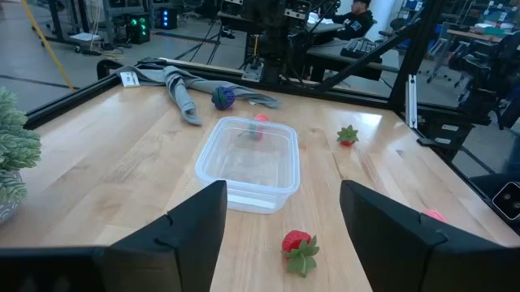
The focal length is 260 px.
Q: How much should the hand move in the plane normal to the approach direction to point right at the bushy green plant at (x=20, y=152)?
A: left 22.1 centimetres / down 2.6 centimetres
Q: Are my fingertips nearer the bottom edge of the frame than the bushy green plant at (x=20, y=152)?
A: yes
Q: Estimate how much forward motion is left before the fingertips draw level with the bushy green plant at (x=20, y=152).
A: 11.5 centimetres
